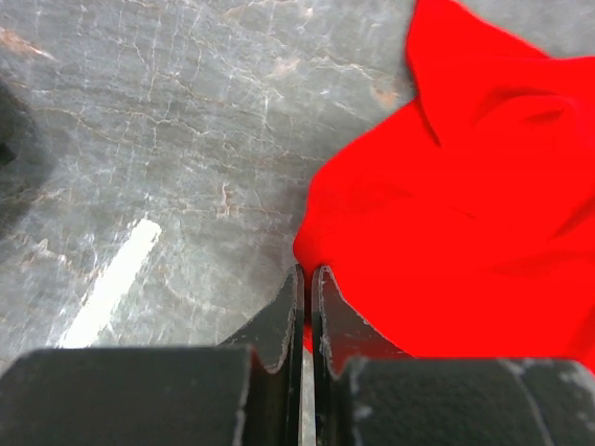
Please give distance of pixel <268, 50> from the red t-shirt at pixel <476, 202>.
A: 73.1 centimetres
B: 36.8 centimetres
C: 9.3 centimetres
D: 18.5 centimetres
D: 18.5 centimetres
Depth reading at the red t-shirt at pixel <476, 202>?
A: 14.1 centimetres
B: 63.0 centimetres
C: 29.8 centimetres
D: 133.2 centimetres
C: 29.8 centimetres
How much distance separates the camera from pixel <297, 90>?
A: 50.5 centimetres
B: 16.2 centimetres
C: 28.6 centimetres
C: 28.6 centimetres
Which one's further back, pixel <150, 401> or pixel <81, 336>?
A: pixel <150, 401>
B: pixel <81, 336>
B: pixel <81, 336>
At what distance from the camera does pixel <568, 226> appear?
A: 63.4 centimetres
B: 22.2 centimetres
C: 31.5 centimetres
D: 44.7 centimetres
C: 31.5 centimetres
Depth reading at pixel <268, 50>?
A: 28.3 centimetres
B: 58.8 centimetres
A: 28.3 centimetres
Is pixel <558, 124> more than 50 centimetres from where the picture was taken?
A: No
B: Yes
A: No
